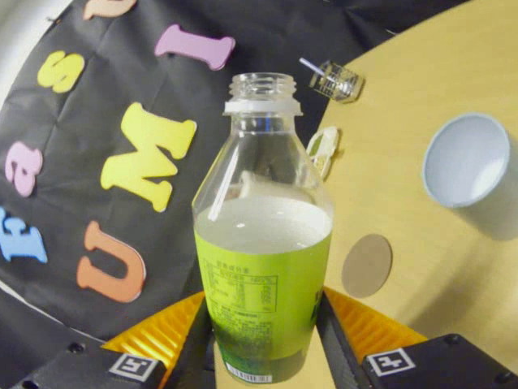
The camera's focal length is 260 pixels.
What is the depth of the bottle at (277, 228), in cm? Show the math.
Actual size: about 5.5 cm
Opposite edges: (194, 228), (331, 228)
Size in pixels = 331 - 194 = 137 px
Distance from the camera = focal length * actual size / size in pixels = 260 * 5.5 / 137 = 10.4 cm
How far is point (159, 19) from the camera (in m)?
0.74
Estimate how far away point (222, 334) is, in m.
0.11
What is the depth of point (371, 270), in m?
0.32
